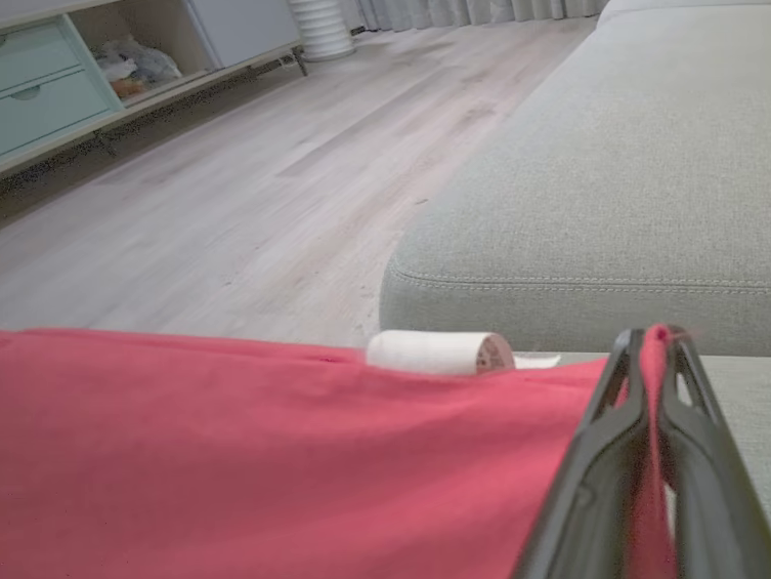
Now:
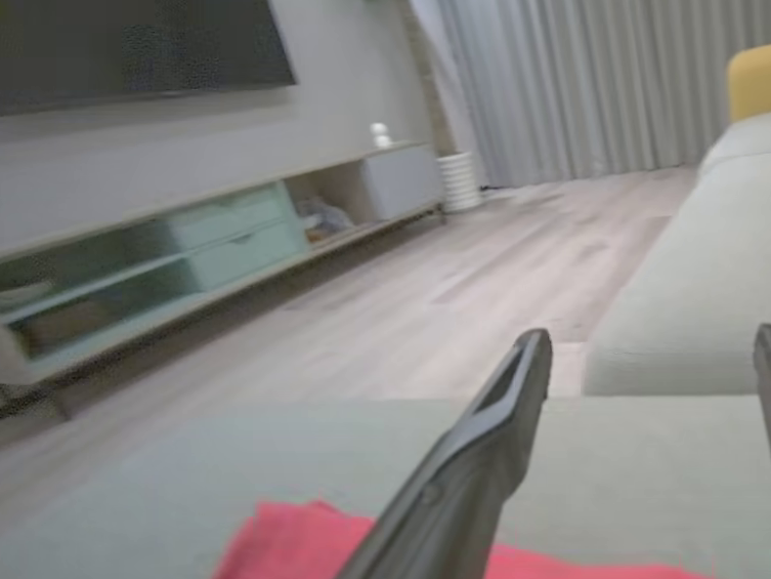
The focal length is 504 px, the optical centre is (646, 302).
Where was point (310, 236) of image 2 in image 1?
[123, 88]
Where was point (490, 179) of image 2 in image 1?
[365, 19]
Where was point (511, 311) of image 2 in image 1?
[371, 188]
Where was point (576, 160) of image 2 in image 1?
[470, 0]
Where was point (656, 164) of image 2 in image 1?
[564, 12]
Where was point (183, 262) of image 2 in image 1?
out of view
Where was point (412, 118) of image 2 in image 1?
out of view
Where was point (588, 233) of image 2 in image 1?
[473, 94]
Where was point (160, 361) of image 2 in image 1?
out of view
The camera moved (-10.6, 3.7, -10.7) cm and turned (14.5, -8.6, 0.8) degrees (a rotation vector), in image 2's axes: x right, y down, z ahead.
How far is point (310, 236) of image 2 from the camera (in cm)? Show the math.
Same point in image 1: (123, 88)
Lens distortion: too large to triangulate
Depth by eye ≈ 231.2 cm
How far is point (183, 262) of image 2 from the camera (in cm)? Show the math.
Same point in image 1: out of view, so can't triangulate
Depth by eye ≈ 170.3 cm
